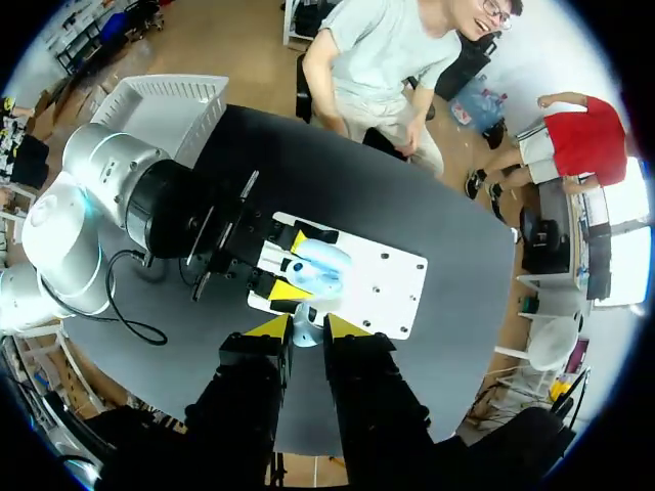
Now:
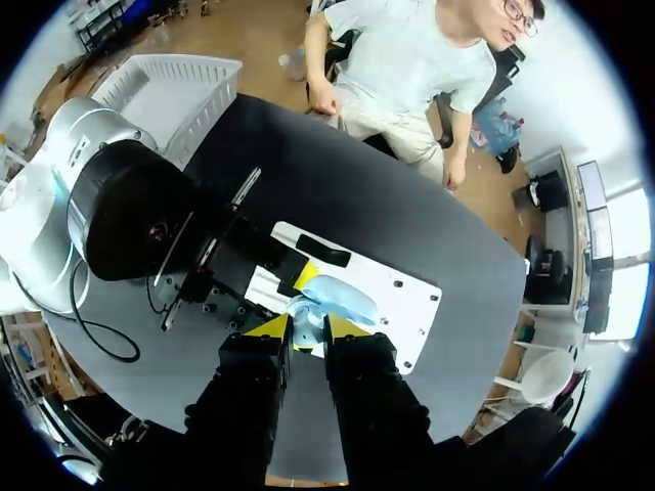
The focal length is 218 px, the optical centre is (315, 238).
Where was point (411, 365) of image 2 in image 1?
[408, 330]
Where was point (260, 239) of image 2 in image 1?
[264, 220]
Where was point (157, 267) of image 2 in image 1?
[189, 248]
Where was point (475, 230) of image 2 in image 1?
[455, 204]
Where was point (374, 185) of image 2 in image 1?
[355, 173]
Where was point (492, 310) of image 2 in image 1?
[482, 277]
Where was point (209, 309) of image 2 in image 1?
[230, 276]
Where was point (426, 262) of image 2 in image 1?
[409, 235]
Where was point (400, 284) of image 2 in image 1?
[387, 256]
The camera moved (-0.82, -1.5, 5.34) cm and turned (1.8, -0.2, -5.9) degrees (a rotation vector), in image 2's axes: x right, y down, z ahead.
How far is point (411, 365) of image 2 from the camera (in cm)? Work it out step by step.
Match in image 1: (408, 330)
Lens distortion: too large to triangulate
Estimated depth ≈ 29.7 cm
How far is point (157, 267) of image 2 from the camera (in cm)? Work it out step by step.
Match in image 1: (189, 248)
Lens distortion: too large to triangulate
Estimated depth ≈ 10.7 cm
